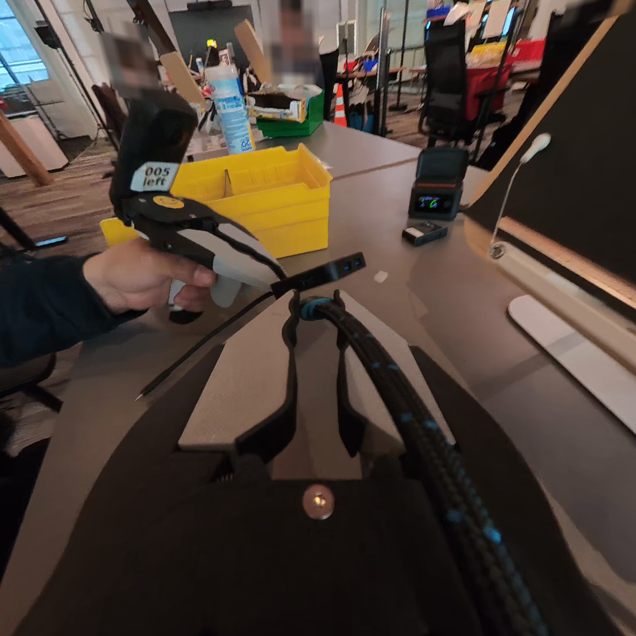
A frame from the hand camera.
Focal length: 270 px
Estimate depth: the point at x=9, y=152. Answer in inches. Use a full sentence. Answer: The estimated depth of the point at x=9, y=152 from the camera is 150.5 in.
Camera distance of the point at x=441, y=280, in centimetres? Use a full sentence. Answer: The point at x=441, y=280 appears at a camera distance of 33.4 cm.
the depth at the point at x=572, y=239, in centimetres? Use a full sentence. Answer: From where the picture was taken, the point at x=572, y=239 is about 18.0 cm away.
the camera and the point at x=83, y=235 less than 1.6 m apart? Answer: no
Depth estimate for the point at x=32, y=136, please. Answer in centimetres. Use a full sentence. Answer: From the lens, the point at x=32, y=136 is about 407.0 cm away.
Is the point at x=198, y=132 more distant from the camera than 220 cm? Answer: no
